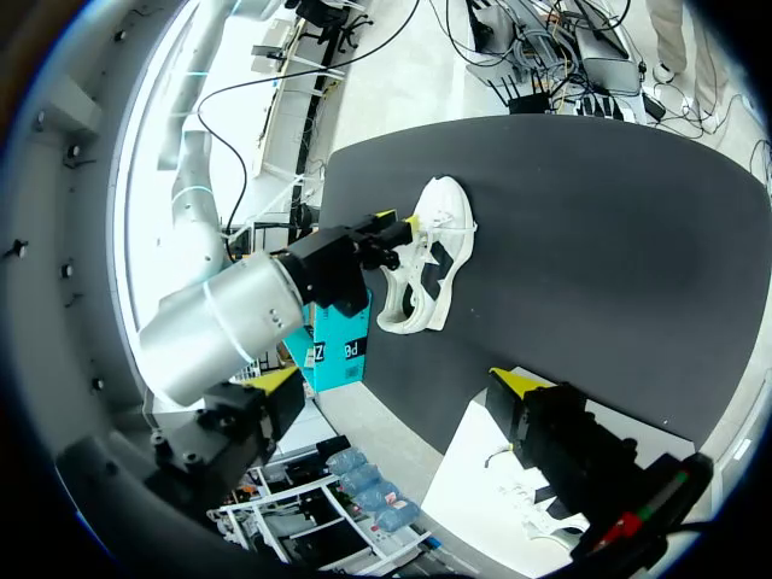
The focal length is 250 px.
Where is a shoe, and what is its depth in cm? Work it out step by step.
Pixel: (419, 294)
Opposite edges: (398, 333), (456, 182)
Span in pixels = sqrt((456 - 398)^2 + (333 - 182)^2) = 162 px
Physical span: about 27.6 cm
Depth = focal length * physical span / span in pixels = 250 * 27.6 / 162 = 42.6 cm
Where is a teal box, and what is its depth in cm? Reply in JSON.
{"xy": [328, 356], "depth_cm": 62.1}
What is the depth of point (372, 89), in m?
1.899
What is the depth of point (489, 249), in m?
0.394
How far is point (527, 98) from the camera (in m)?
0.773
